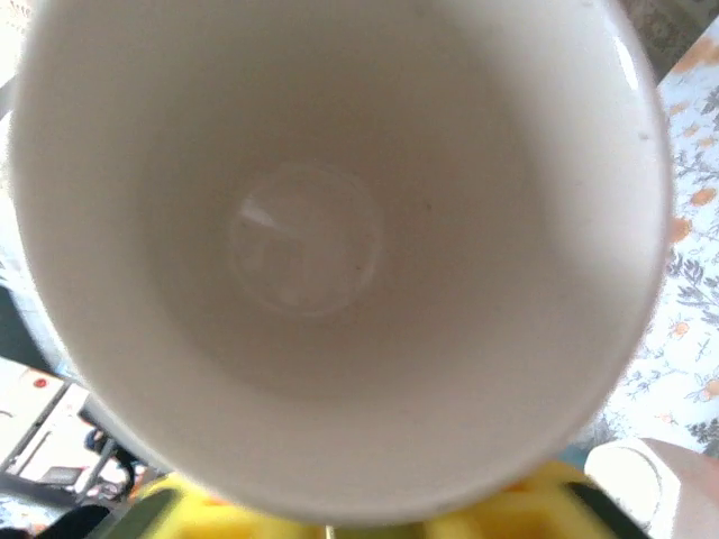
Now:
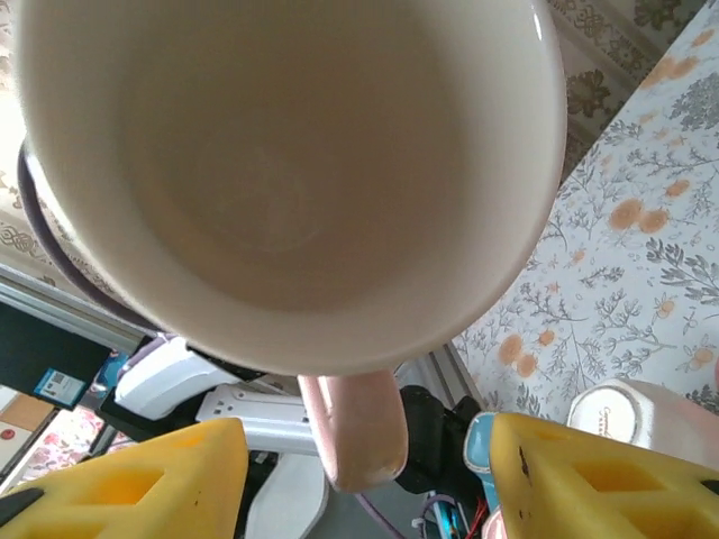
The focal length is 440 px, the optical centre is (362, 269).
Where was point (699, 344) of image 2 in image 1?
[711, 374]
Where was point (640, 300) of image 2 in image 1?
[655, 318]
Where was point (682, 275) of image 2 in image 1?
[699, 296]
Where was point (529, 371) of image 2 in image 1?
hidden
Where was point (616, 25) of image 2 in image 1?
out of view
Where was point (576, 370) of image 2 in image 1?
hidden
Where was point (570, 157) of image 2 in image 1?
hidden
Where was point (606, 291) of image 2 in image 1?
hidden
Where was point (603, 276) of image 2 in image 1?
hidden
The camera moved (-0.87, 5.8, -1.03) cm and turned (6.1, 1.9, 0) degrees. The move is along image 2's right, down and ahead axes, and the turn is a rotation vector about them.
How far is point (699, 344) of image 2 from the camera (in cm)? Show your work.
Same point in image 1: (711, 374)
Lens distortion: small
Corrected for the turn = (711, 374) rotated by (-6.1, -1.9, 0) degrees = (698, 422)
Disparity in y = 422 − 344 = 78 px
Pixels from centre = 422 − 269 = 153 px
Depth = (focal length × move down − pixels from centre × move ahead) / disparity = (440 × 5.8 − 153 × (-1.03)) / 78 = (2552 − (-157.59)) / 78 = 2709.59 / 78 = 34.7 cm
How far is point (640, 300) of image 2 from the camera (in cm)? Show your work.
Same point in image 1: (655, 318)
Lens distortion: small
Corrected for the turn = (655, 318) rotated by (-6.1, -1.9, 0) degrees = (639, 365)
Disparity in y = 365 − 300 = 65 px
Pixels from centre = 365 − 269 = 96 px
Depth = (focal length × move down − pixels from centre × move ahead) / disparity = (440 × 5.8 − 96 × (-1.03)) / 65 = (2552 − (-98.88)) / 65 = 2650.88 / 65 = 40.8 cm
